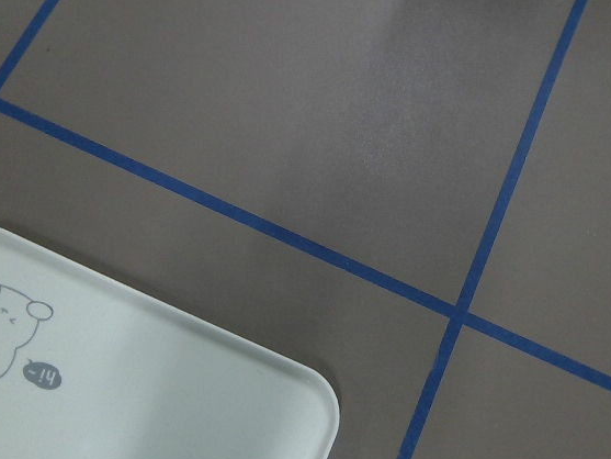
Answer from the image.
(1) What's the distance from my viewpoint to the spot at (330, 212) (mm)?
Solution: 390 mm from the camera.
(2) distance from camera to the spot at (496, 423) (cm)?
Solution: Around 36.7 cm.
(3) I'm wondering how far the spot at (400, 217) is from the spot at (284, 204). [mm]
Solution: About 91 mm.
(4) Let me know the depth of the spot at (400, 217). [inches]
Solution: Close to 15.4 in.
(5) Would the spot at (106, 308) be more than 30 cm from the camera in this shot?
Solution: yes
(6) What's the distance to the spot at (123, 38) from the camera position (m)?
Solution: That's 0.409 m.
